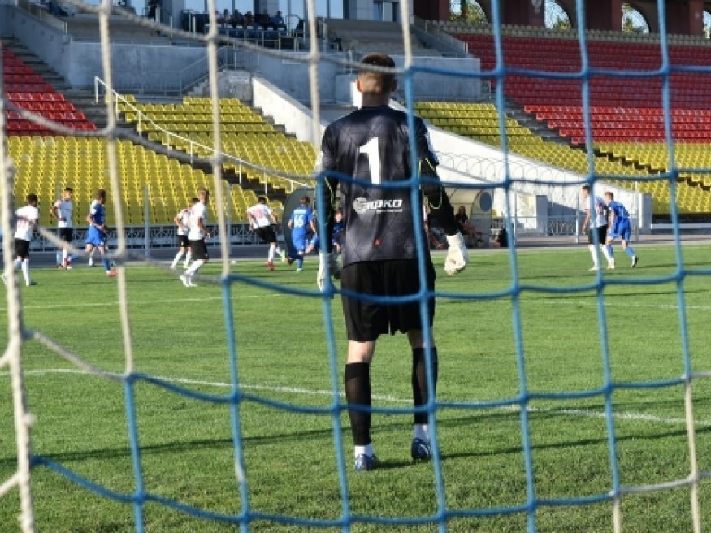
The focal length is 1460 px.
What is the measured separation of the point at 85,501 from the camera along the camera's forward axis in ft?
20.1

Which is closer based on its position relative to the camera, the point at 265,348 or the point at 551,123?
the point at 265,348

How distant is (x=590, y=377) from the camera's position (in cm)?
1011

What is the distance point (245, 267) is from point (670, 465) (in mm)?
20187

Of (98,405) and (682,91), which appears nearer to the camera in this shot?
(98,405)

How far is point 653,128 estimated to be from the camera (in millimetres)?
45563

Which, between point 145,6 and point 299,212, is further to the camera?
point 145,6

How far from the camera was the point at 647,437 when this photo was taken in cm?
741

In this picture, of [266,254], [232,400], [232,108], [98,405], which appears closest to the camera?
[232,400]

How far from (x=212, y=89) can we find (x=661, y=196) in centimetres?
3688

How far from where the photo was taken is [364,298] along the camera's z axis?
472cm

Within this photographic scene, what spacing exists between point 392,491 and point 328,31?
38.4 meters

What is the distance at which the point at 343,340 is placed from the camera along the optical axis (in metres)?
13.3

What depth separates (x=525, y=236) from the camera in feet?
121

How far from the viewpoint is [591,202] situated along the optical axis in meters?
14.1

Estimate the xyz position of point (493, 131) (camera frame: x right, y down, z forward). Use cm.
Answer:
(397, -389, 4203)

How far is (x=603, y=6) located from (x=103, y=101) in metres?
22.9

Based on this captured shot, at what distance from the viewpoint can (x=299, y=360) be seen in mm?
11505

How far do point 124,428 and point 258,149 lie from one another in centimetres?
2823

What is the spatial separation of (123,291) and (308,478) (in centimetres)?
289

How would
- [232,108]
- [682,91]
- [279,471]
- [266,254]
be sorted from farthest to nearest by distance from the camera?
[682,91]
[232,108]
[266,254]
[279,471]

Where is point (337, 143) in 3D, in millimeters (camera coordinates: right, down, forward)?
(-82, -565, 6705)

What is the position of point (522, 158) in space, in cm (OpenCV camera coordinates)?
(427, -278, 3751)
